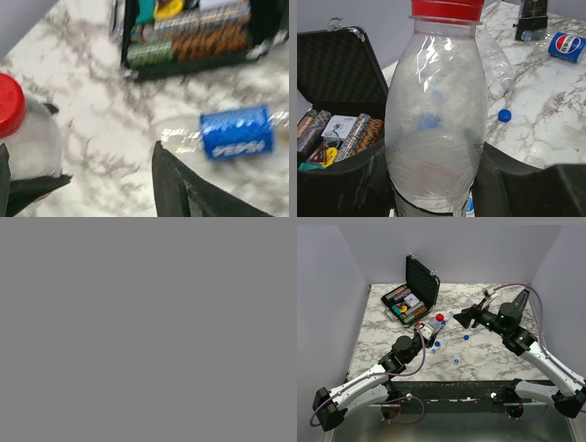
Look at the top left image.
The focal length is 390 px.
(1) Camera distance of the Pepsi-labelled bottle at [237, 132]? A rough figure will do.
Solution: 45 cm from the camera.
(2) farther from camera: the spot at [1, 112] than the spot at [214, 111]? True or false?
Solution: false
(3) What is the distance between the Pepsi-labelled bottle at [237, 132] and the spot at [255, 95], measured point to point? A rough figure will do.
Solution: 10 cm
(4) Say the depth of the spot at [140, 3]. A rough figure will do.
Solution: It's about 66 cm away.
